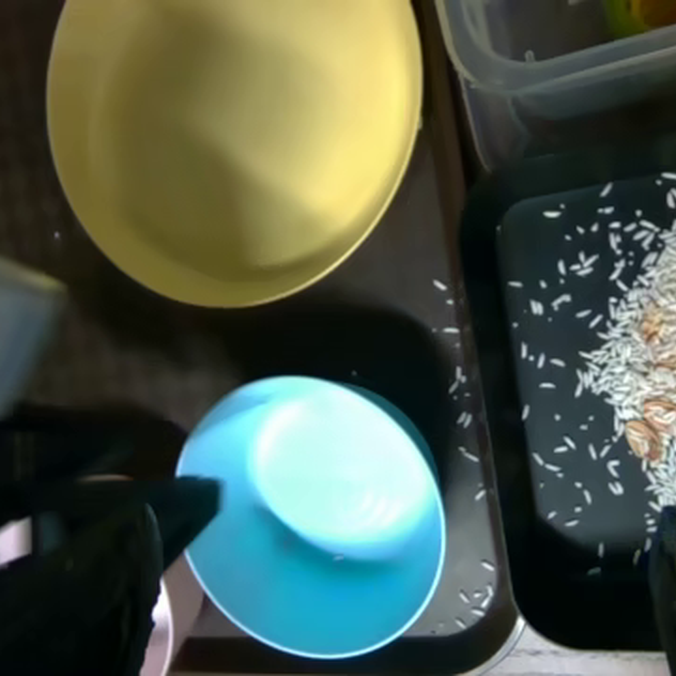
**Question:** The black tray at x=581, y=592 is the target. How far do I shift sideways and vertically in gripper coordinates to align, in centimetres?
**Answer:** Go 7.9cm right and 14.0cm down.

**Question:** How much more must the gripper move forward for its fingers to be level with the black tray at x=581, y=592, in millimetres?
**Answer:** Around 122mm to go.

